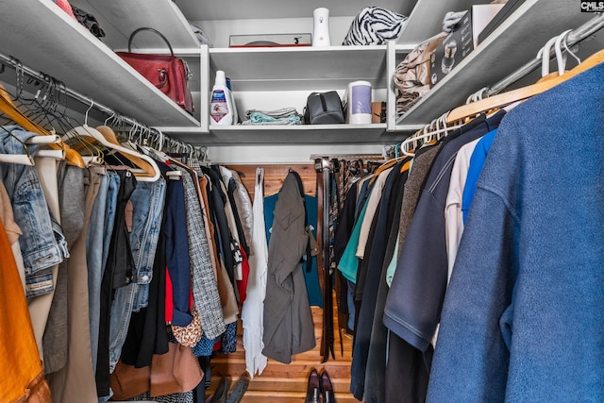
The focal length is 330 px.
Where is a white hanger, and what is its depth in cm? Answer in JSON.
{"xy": [117, 147], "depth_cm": 79.1}
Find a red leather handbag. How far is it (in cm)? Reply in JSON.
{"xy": [162, 71], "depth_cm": 110.9}
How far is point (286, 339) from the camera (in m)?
1.407
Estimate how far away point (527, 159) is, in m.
0.484
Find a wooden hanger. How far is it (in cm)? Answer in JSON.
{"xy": [524, 92], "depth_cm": 61.0}
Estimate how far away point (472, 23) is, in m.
0.813
